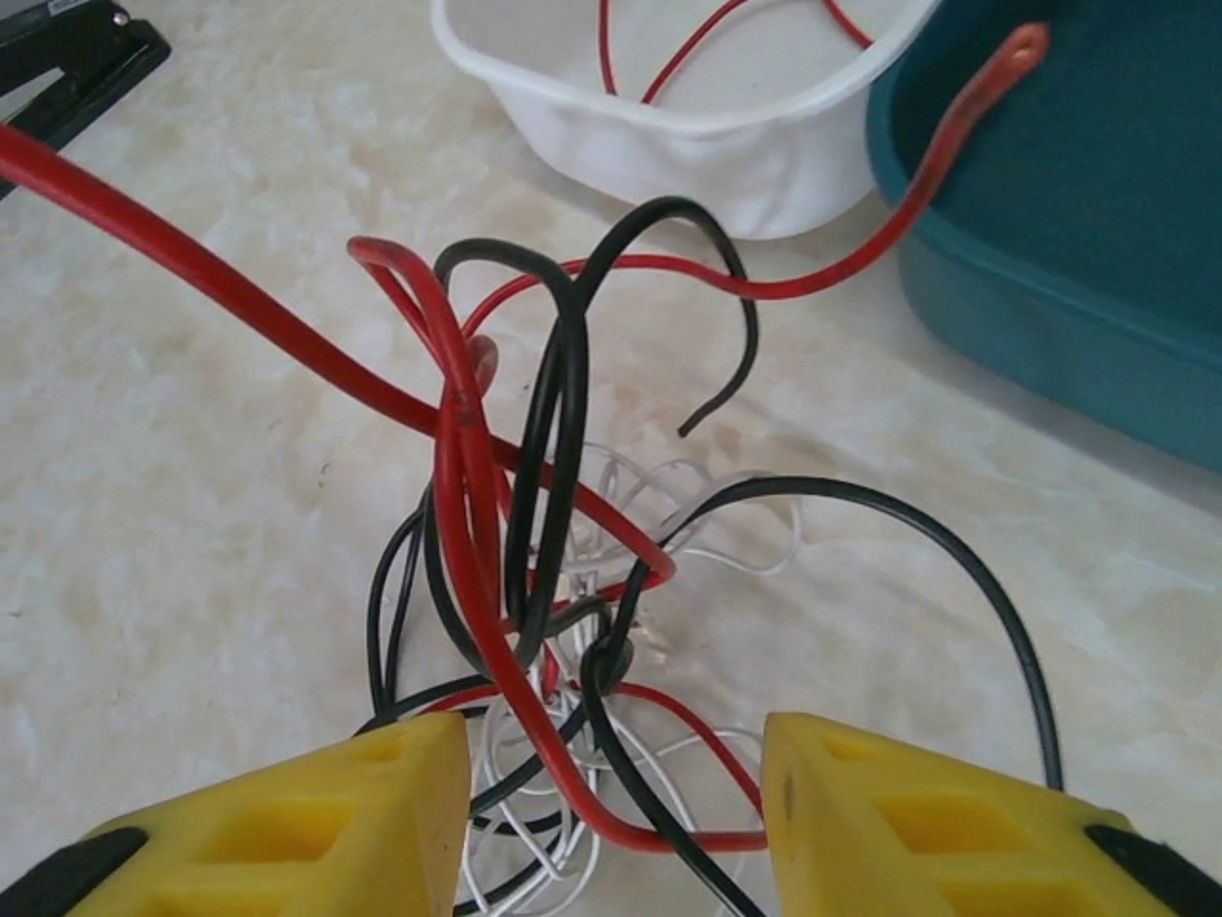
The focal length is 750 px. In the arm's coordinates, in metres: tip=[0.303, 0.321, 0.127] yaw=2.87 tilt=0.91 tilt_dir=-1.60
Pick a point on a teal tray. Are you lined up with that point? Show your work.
Teal tray: at (1100, 249)
Spot straight below the gripper: (745, 777)
Gap right in the picture ≈ 0.113 m
Gap up in the picture ≈ 0.137 m
Picture right, in the arm's axes = (cos(yaw), sin(yaw)) = (cos(2.87), sin(2.87)) = (-0.963, 0.268)
Picture up, in the arm's axes = (-sin(yaw), cos(yaw)) = (-0.268, -0.963)
Move = gap right × picture right + gap up × picture up = 0.113 × (-0.963, 0.268) + 0.137 × (-0.268, -0.963) = (-0.146, -0.102) m
New position = tip + move = (0.303, 0.321) + (-0.146, -0.102) = (0.157, 0.219) m
Distance to move = √((-0.146)² + (-0.102)²) = 0.178 m
Lined up (within 0.02 m)? 0.178 ≥ 0.02, so no
